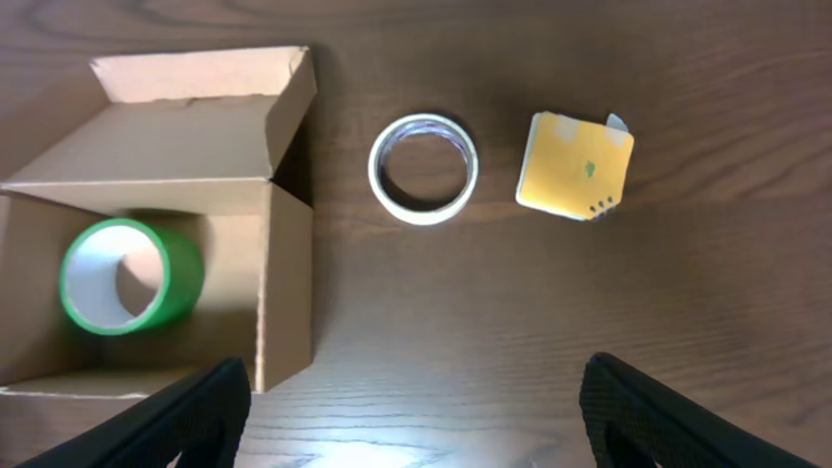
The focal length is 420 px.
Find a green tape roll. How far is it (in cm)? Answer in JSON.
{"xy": [117, 235], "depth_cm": 34.0}
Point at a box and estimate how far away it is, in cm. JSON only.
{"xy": [151, 141], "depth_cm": 32.4}
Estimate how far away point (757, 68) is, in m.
0.365
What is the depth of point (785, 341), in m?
0.333
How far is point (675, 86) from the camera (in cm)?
36.7
